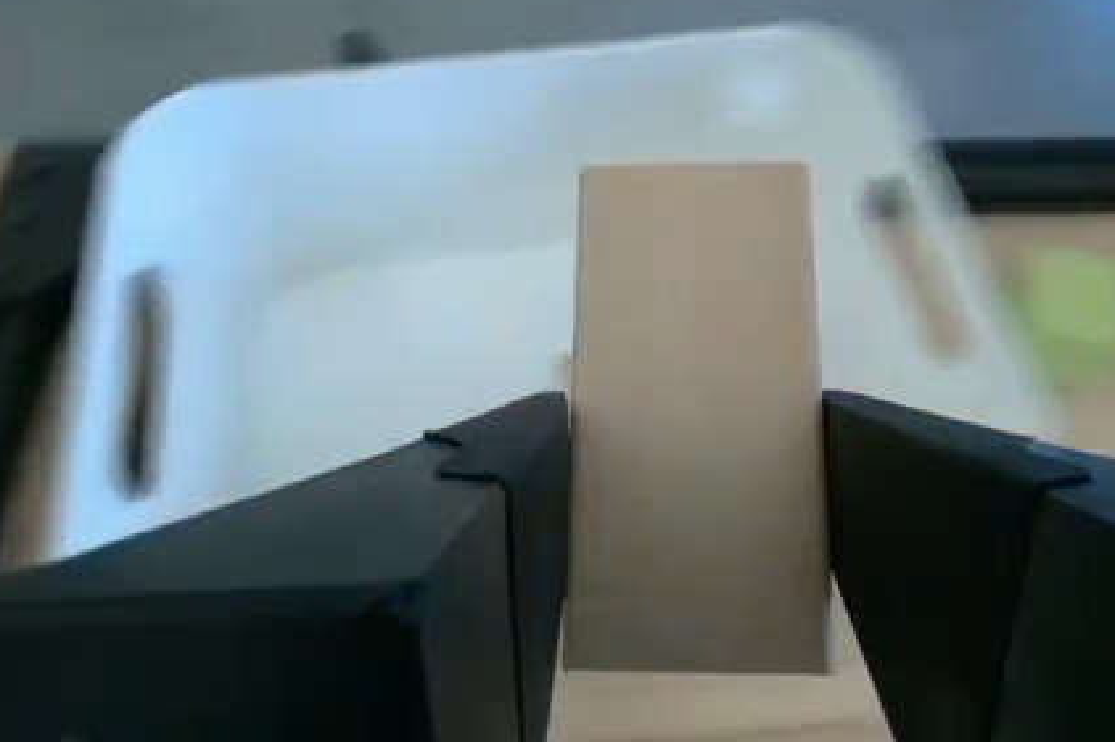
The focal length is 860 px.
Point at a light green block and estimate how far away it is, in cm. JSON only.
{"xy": [1071, 278], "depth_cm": 26.3}
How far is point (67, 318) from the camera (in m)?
0.256
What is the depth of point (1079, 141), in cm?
31.3
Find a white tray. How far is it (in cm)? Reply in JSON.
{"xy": [336, 207], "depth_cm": 25.3}
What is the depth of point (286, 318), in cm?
27.4
